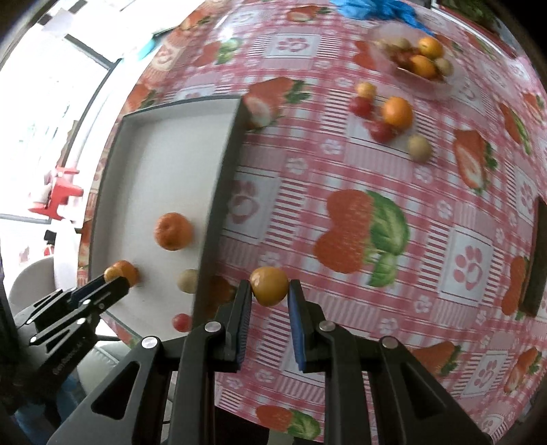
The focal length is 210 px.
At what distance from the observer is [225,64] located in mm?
244

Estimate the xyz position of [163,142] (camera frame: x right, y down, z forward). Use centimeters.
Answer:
(-14.9, -12.8, 25.2)

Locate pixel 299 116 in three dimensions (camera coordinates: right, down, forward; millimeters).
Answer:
(35, -130, 207)

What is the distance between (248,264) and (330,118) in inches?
7.04

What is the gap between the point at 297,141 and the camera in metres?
0.206

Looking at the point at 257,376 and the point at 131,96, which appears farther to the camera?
the point at 131,96

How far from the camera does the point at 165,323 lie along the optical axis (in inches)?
9.12

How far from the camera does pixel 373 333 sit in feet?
0.563

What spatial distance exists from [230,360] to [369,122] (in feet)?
0.786

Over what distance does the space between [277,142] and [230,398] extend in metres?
0.312

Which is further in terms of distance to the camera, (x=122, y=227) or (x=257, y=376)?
(x=122, y=227)

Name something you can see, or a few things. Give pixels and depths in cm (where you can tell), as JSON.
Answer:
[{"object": "clear plastic bowl", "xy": [424, 65]}, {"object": "pink strawberry-print tablecloth", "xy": [342, 164], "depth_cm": 19.2}, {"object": "red stool", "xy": [60, 195]}, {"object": "small yellow-orange fruit", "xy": [269, 285], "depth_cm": 11.2}, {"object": "tray", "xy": [144, 164], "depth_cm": 25.9}]

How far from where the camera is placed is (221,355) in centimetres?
6.4

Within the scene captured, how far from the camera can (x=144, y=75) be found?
0.252 m

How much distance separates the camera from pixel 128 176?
267mm

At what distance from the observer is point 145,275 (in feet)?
0.800

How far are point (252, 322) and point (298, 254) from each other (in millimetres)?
85
